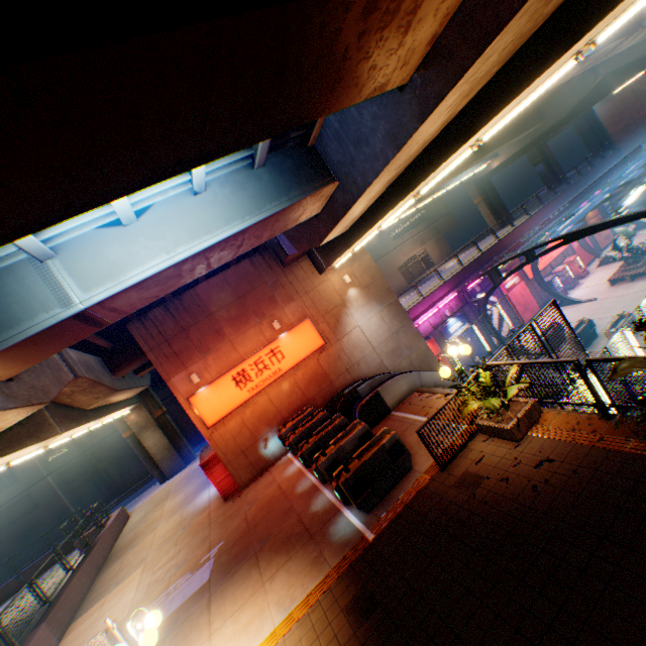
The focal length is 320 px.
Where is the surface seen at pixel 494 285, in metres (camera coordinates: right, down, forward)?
(11.60, -2.57, 21.89)

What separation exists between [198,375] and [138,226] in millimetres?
8486

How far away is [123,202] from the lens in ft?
21.4

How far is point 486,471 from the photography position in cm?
697

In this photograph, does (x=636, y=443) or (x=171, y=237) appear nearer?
(x=636, y=443)

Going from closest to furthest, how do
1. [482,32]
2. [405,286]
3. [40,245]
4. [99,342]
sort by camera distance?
[482,32], [40,245], [99,342], [405,286]

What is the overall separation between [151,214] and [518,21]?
7667 millimetres

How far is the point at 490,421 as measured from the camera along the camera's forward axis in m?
7.70

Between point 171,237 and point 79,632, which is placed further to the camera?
point 79,632

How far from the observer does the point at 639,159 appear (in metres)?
23.4

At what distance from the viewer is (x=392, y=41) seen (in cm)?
481

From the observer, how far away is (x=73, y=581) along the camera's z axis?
45.2 feet

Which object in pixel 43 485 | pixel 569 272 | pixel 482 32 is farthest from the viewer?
pixel 43 485

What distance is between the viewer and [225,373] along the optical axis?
1468 centimetres

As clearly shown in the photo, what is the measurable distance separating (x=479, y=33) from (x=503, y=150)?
38.2m

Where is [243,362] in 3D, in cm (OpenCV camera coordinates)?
(-368, 185, 1502)

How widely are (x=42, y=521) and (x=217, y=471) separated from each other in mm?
30206

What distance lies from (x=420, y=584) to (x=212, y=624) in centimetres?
556

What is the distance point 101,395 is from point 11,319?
9774mm

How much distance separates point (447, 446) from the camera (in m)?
7.85

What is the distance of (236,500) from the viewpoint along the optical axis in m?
13.6

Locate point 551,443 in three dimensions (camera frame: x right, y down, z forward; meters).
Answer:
(4.68, 2.47, 6.61)
